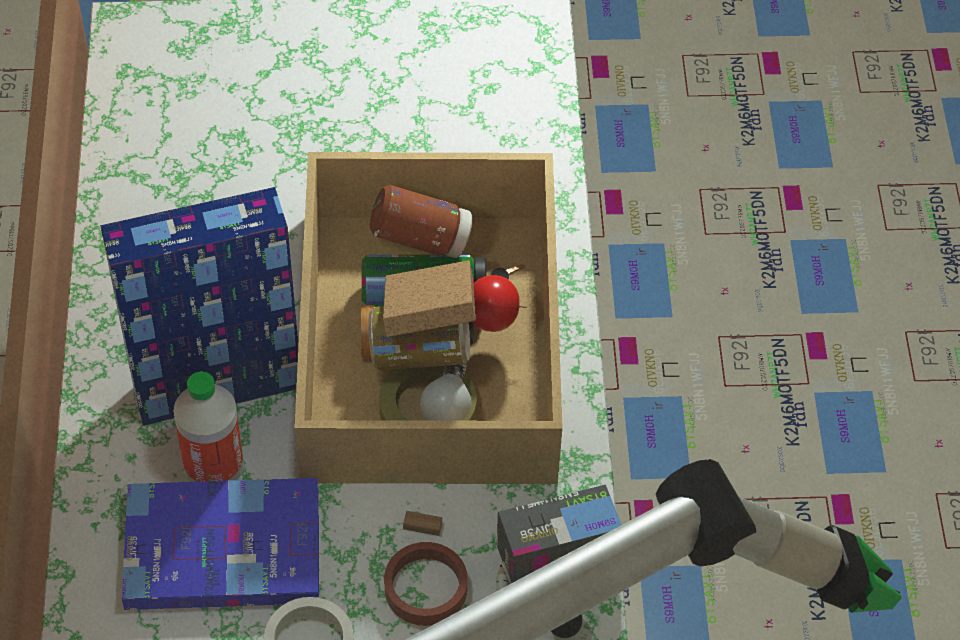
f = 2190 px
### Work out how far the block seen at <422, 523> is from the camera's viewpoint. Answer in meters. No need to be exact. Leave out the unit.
2.5

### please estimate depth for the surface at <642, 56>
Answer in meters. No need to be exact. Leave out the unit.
4.1

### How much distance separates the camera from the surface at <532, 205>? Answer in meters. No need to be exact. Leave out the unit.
2.8

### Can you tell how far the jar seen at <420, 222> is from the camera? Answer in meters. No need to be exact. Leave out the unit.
2.6

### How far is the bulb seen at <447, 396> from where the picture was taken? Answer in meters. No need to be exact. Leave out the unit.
2.5

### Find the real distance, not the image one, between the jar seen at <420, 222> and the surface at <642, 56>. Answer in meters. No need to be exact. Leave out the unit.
1.6

